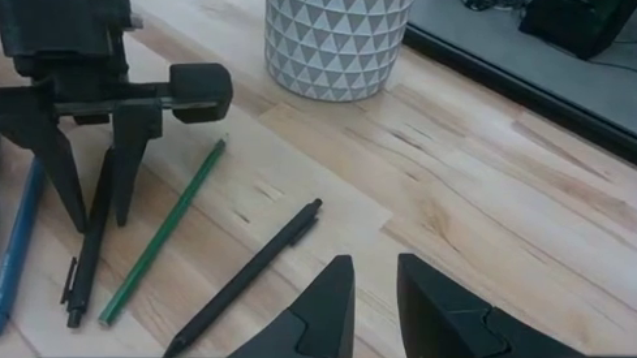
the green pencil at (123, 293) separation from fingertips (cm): 19.7
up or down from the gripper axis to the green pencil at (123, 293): down
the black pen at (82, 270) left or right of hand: left
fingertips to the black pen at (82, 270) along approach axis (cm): 12.1
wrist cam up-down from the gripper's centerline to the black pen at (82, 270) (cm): down by 7.4
